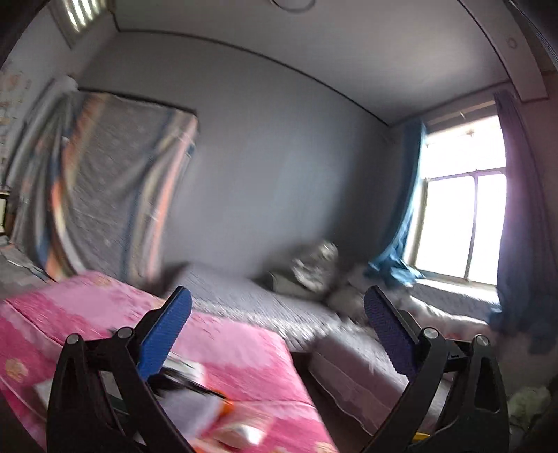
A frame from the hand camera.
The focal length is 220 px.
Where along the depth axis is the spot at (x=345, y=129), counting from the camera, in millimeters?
2419 millimeters
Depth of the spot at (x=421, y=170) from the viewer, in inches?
72.0 inches
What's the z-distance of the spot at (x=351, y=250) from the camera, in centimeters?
242.4 centimeters
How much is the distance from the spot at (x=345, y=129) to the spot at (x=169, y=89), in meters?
2.146 meters
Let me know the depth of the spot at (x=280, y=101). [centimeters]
214.3 centimeters
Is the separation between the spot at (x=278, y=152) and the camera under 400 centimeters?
yes
